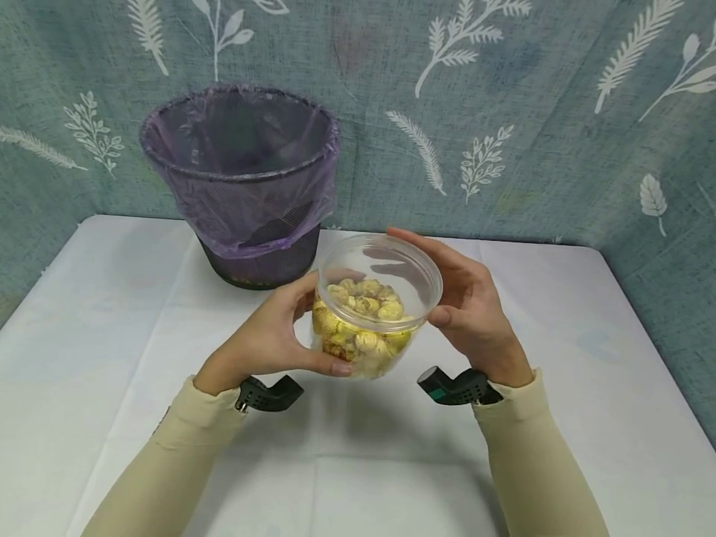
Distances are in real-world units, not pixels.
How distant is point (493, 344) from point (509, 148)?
1.369 feet

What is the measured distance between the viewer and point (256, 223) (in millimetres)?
439

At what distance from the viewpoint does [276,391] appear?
0.35 metres

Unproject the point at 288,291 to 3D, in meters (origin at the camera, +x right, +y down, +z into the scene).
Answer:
(-0.066, 0.024, 0.336)

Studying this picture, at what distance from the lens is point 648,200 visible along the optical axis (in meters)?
0.62

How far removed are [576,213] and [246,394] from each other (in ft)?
2.19

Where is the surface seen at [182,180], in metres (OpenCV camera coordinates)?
(-0.187, -0.104, 0.375)

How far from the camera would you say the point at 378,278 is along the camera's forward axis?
368 mm

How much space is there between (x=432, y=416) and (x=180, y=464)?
1.041ft

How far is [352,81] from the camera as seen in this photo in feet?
1.71

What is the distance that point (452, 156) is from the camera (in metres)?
0.61

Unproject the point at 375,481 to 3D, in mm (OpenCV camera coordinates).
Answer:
(20, 283, 434)

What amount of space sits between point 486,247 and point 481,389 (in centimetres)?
42.7

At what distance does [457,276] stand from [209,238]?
0.32 meters

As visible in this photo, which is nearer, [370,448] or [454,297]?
[454,297]

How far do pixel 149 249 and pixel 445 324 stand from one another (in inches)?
22.17

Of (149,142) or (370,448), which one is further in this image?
(370,448)

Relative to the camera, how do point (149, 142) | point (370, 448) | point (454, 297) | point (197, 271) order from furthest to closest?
1. point (197, 271)
2. point (370, 448)
3. point (149, 142)
4. point (454, 297)

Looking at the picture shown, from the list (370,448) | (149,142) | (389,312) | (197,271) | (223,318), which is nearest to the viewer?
(389,312)

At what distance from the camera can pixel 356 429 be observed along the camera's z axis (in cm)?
46.4

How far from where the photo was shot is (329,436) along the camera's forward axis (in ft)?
1.50

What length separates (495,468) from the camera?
0.36 meters

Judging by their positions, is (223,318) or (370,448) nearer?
(370,448)
